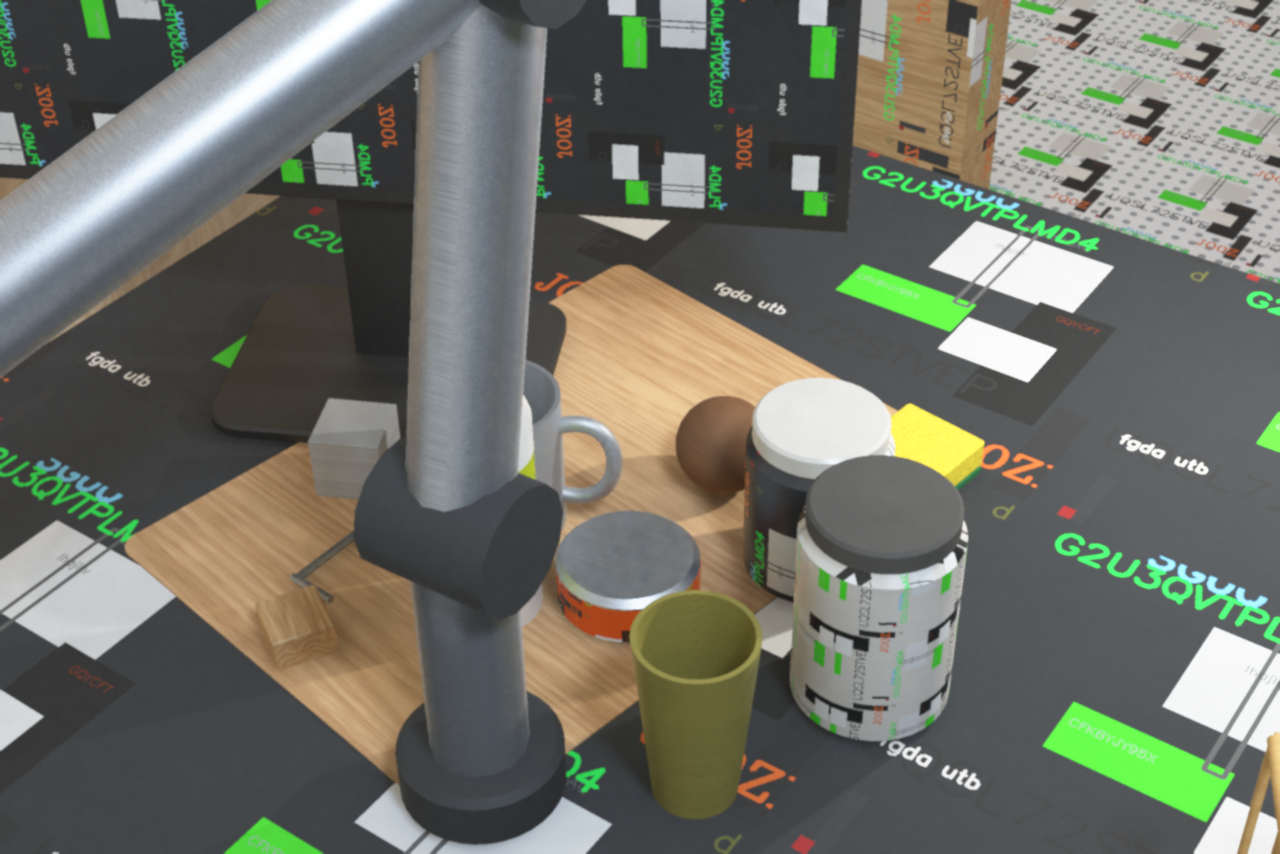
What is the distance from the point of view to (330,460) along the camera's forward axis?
118.4cm

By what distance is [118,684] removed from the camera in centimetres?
108.0

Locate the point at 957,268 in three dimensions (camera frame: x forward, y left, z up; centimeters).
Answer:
(140.0, -23.4, 11.7)

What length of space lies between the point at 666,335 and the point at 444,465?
49.8cm

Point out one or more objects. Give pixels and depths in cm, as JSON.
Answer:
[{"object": "cube", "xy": [350, 444], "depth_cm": 117.4}, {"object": "jar", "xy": [877, 597], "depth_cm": 96.5}]

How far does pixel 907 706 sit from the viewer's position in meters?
1.018

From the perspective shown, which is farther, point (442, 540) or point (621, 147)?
point (621, 147)

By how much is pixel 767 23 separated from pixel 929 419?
0.917ft

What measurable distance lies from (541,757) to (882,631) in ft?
0.618

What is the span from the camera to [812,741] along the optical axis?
1039mm

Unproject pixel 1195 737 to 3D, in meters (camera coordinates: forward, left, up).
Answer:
(1.038, -0.304, -0.170)

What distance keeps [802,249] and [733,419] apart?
29.4 centimetres

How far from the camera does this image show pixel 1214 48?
3336 millimetres

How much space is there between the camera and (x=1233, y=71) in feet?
10.724

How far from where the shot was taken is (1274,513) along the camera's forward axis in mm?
1181

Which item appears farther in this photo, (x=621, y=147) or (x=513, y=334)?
(x=621, y=147)

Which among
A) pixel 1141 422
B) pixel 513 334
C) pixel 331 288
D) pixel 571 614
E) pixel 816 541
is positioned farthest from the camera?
pixel 331 288

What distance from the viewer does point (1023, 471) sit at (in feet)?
3.991
